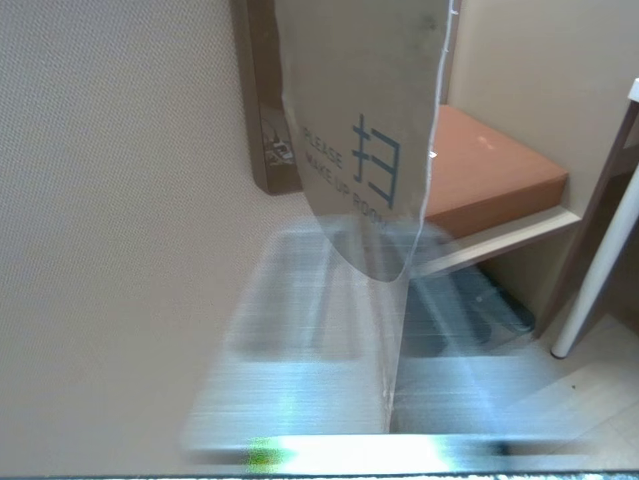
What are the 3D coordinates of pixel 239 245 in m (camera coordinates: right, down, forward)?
(-0.044, 0.003, 0.238)

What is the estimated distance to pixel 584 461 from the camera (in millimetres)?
917

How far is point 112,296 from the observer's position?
9.01 inches

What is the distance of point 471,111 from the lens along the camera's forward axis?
1.113m

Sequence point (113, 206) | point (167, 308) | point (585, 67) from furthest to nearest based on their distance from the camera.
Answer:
point (585, 67) > point (167, 308) > point (113, 206)

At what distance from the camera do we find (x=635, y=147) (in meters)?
0.825

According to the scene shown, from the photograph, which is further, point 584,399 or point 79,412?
point 584,399

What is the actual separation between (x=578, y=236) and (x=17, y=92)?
3.407 ft

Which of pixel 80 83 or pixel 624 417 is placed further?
pixel 624 417

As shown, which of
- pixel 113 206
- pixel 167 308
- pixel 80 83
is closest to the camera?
pixel 80 83

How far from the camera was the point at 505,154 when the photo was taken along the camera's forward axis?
0.949 m

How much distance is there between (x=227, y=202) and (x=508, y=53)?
962mm

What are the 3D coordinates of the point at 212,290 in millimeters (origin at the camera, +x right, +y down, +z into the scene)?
(-63, 30, 249)

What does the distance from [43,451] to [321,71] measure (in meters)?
0.298

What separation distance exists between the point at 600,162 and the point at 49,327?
37.31 inches

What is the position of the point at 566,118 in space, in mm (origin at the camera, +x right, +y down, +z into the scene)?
(506, -249, 878)

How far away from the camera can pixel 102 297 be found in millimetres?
227

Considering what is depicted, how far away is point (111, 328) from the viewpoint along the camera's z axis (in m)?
0.240

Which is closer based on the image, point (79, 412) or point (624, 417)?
point (79, 412)

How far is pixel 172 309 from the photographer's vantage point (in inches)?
9.72

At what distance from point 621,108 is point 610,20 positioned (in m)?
0.153

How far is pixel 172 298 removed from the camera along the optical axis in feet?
0.795

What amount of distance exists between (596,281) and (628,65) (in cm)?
45.5
